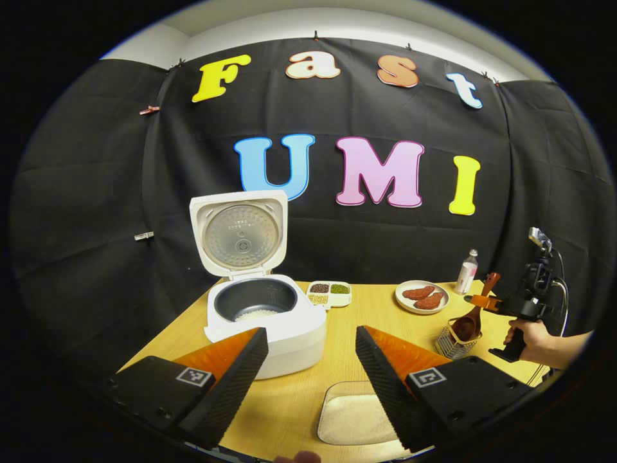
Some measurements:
Question: what's the gap in depth from the surface at (247, 290) to the surface at (335, 228)
[millimetres] No need to be exact.
Answer: Depth difference is 265 millimetres.

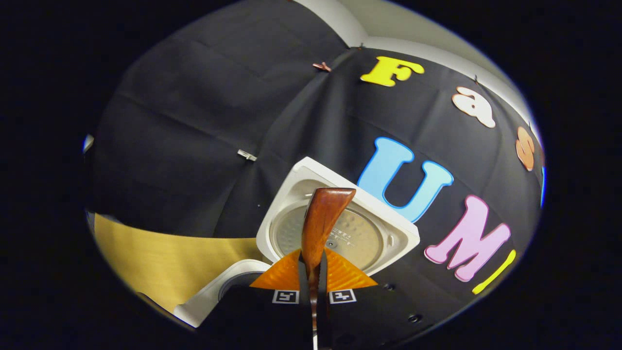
Question: what's the gap in depth from the surface at (282, 209) to the surface at (352, 179)
[millimetres] No need to be exact.
Answer: Depth difference is 368 millimetres.

